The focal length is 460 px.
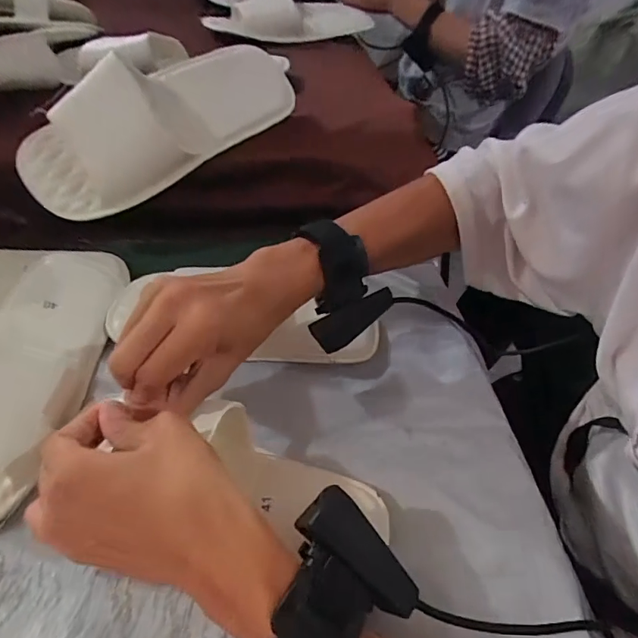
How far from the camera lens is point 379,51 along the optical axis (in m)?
1.006

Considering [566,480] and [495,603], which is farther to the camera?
[566,480]

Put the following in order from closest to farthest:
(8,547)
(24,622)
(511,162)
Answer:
(24,622)
(8,547)
(511,162)

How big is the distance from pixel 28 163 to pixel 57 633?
39.2 cm

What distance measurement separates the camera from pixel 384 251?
1.180 feet

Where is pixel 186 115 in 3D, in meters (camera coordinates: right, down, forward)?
(-0.128, -0.198, 0.445)

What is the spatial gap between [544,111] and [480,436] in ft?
2.616

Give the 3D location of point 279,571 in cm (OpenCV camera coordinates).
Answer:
(-1.7, 11.4, 20.8)

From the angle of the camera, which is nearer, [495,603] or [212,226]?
[495,603]

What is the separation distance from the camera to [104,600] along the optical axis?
10.39 inches

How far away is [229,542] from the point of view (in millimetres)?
213

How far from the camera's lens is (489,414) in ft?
1.248

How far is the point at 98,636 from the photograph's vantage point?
25.2cm

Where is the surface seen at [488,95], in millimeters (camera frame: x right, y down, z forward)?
(292, -386, 789)

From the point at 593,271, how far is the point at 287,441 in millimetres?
247

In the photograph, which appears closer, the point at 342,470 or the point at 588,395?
the point at 342,470

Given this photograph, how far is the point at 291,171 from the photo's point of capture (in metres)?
0.473

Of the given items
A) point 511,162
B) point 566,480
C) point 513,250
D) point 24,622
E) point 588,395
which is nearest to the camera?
point 24,622

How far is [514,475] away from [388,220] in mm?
214

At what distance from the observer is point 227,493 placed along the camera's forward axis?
0.227 metres

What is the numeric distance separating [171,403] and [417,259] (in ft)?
0.735

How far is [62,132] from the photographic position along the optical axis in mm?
426

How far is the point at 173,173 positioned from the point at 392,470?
0.337 meters
